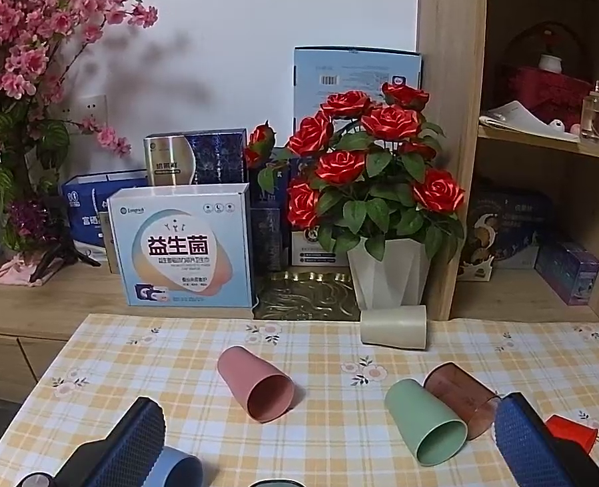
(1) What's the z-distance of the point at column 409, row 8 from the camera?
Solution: ~79 centimetres
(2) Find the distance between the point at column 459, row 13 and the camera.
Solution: ~55 centimetres
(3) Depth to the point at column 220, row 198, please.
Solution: ~71 centimetres
